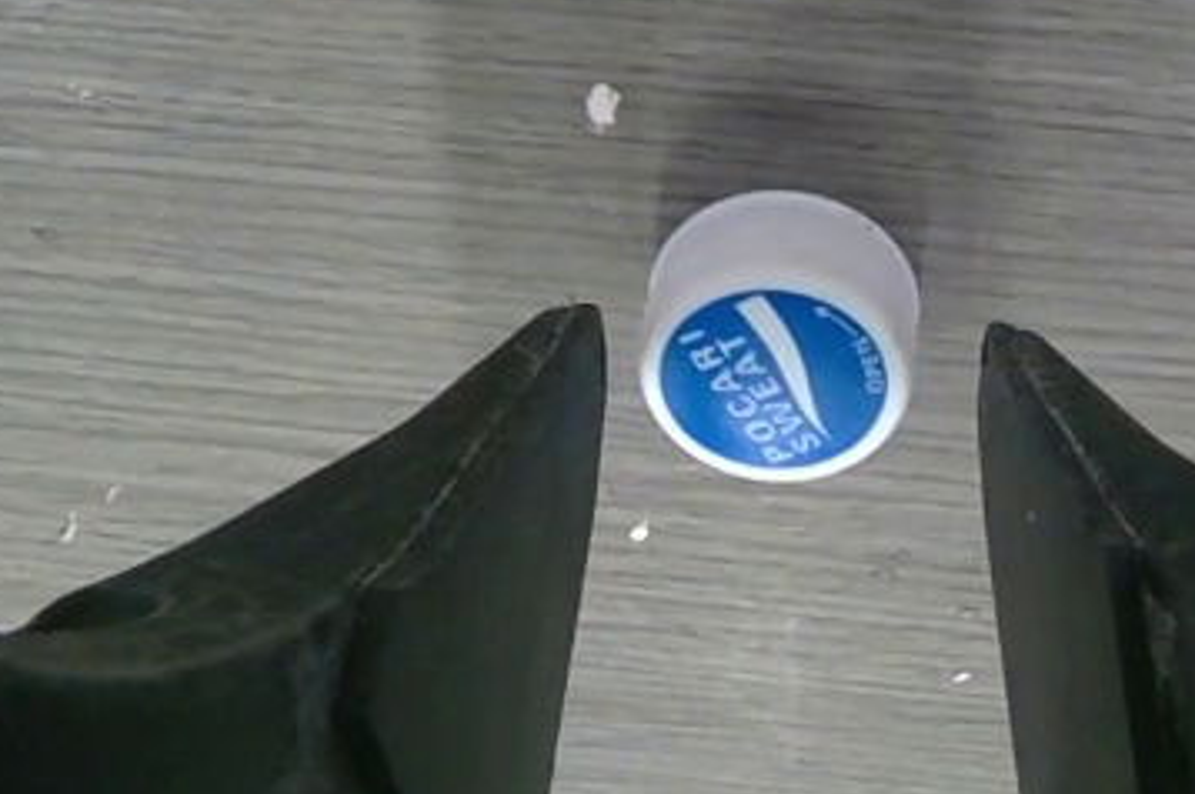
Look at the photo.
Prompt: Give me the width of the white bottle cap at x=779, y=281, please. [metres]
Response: 0.028

